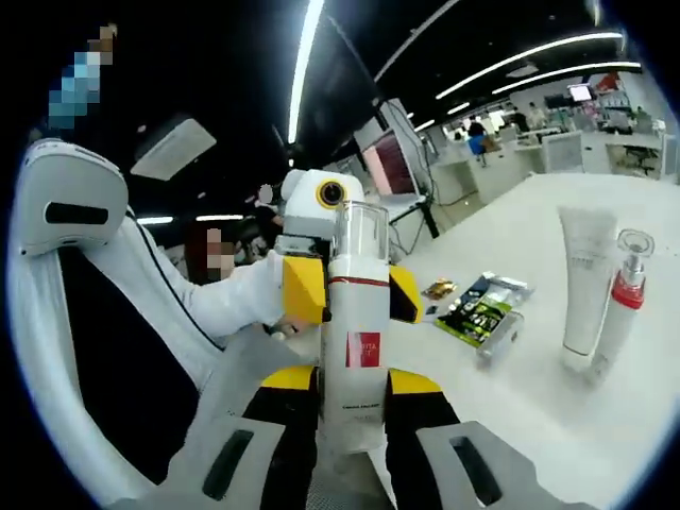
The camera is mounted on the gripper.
- From the camera, how far is pixel <268, 90> (m)?
- 1.92 metres.
- Not the pixel distance, the real one: how far is pixel <489, 169> from pixel <486, 137> (m)?
- 0.45 metres.
- Depth ordering question: pixel <486, 137> in front of pixel <215, 210> relative to the camera?
- Yes.
- How far into the scene is pixel <318, 191>, counting from the camera (m)?
- 0.19 metres.
- Please report the distance between the lens and pixel <284, 96>. Report lengths in m.
- 2.21 metres.
- Tell me the distance from the viewpoint to pixel <489, 169>. Report lengths in m.
- 2.24 metres.
- What distance separates pixel <364, 157> from the camera (m)?
- 0.89 metres.
- Measure how far pixel <215, 210> and pixel <364, 157> are from each other. Report lengths in m.
- 4.24 metres.
